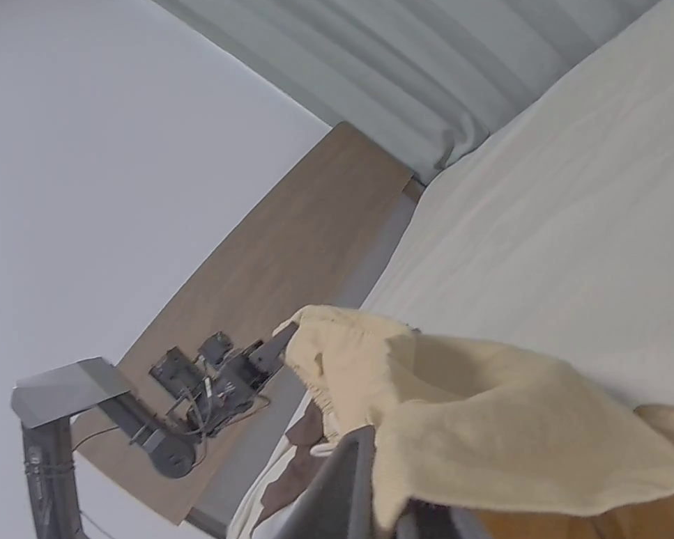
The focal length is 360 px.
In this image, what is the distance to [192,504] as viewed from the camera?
874mm

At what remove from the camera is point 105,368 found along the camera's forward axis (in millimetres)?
473

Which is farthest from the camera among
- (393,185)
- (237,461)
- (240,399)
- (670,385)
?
(393,185)

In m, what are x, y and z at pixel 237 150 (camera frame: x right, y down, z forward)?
(-0.396, -0.459, 1.354)

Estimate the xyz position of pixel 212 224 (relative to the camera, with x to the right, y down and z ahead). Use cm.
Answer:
(-43.7, -15.2, 123.4)

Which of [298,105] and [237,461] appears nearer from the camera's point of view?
[237,461]

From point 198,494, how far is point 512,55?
157.8 cm

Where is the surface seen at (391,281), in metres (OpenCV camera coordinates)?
(0.158, 0.037, 1.050)

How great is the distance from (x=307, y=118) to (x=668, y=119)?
4.515 ft

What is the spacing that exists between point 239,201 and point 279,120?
0.431 meters

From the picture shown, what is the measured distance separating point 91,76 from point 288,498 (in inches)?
65.00

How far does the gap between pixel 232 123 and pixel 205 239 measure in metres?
0.518

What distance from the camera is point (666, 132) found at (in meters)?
0.346

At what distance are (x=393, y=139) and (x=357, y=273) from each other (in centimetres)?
56.1

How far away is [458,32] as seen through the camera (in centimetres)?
96.0

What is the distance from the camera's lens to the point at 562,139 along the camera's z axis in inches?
25.17

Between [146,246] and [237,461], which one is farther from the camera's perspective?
[146,246]

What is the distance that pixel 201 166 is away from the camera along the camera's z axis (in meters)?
1.290

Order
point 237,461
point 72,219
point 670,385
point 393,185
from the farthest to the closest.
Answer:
point 393,185, point 72,219, point 237,461, point 670,385

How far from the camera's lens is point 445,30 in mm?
988

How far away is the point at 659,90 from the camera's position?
403 millimetres

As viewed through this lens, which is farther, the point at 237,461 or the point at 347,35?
the point at 347,35

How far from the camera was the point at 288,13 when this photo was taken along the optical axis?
3.854 feet
